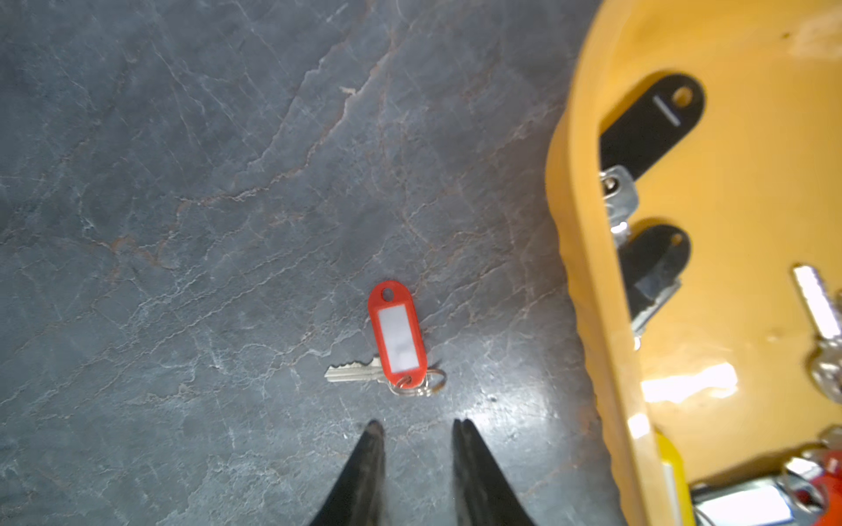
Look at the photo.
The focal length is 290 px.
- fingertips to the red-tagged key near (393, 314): 5 cm
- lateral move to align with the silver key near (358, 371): Left 3 cm
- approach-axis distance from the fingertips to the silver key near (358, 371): 5 cm
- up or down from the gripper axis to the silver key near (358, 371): Down
